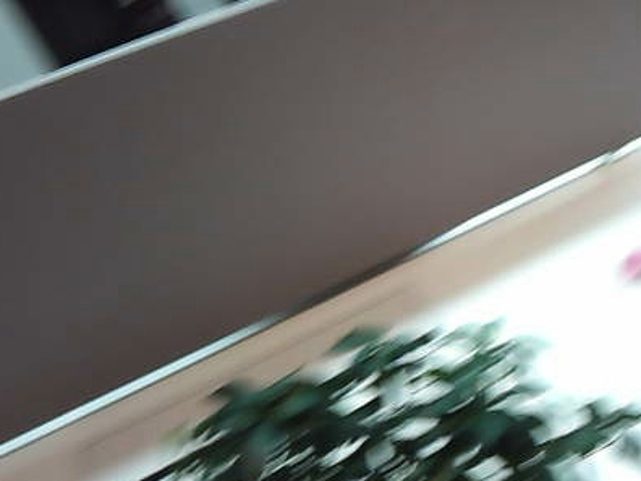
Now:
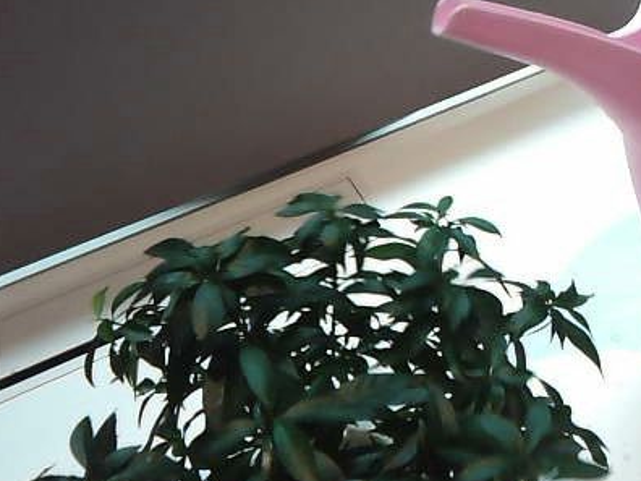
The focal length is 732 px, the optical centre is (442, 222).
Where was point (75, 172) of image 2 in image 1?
[154, 302]
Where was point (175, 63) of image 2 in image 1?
[243, 196]
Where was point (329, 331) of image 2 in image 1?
[383, 462]
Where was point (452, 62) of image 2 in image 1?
[501, 170]
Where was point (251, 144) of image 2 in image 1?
[315, 263]
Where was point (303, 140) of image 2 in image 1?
[363, 255]
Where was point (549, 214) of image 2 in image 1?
[608, 314]
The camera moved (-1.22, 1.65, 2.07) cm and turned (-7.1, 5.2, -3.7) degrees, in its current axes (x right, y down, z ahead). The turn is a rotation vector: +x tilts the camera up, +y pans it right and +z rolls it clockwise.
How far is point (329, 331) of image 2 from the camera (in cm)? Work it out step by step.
In image 1: (383, 462)
Lens distortion: small
Corrected for the turn = (383, 462) rotated by (7.1, -5.2, 3.7) degrees = (306, 361)
Parallax in y = 361 − 331 = 30 px
Pixels from centre = 361 − 222 = 139 px
Depth = (focal length × move down − pixels from centre × move ahead) / parallax = (732 × 1.65 − 139 × 2.07) / 30 = (1207.8 − 287.73) / 30 = 920.07 / 30 = 30.7 cm
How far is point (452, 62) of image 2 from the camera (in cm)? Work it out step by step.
In image 1: (501, 170)
Lens distortion: small
Corrected for the turn = (501, 170) rotated by (7.1, -5.2, 3.7) degrees = (441, 80)
Parallax in y = 80 − 62 = 18 px
Pixels from centre = 80 − 222 = -142 px
Depth = (focal length × move down − pixels from centre × move ahead) / parallax = (732 × 1.65 − (-142) × 2.07) / 18 = (1207.8 − (-293.94)) / 18 = 1501.74 / 18 = 83.4 cm
